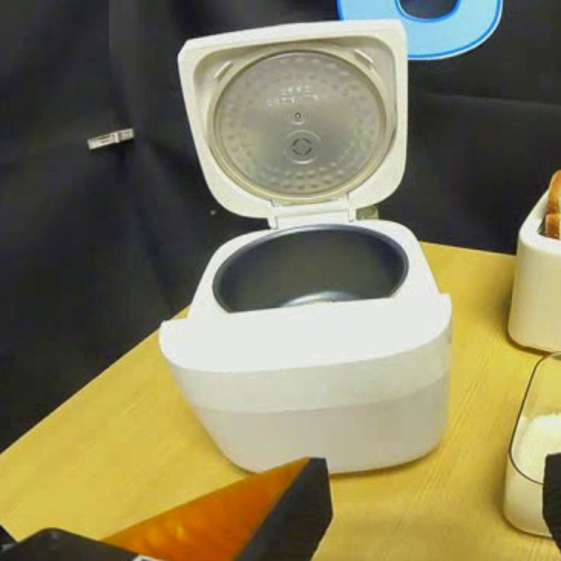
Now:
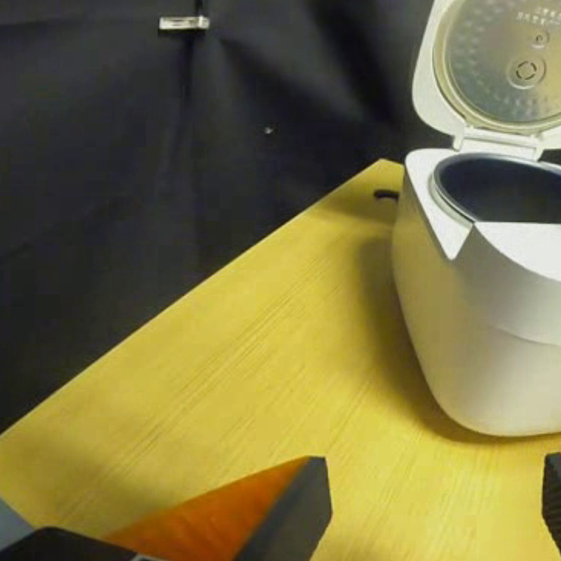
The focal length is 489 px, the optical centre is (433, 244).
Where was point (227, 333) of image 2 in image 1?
[124, 400]
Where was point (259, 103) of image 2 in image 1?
[192, 190]
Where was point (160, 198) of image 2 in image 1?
[136, 283]
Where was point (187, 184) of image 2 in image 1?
[158, 267]
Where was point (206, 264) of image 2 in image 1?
hidden
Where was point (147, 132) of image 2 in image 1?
[108, 232]
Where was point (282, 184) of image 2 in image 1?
hidden
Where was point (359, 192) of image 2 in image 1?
hidden
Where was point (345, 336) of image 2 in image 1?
hidden
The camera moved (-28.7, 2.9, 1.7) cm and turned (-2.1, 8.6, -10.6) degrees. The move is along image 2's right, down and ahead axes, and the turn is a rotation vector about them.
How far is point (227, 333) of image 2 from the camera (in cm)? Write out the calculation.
Match in image 1: (124, 400)
Lens distortion: too large to triangulate
Depth by eye ≈ 40.3 cm
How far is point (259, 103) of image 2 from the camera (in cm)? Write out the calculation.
Match in image 1: (192, 190)
Lens distortion: too large to triangulate
Depth by eye ≈ 83.4 cm
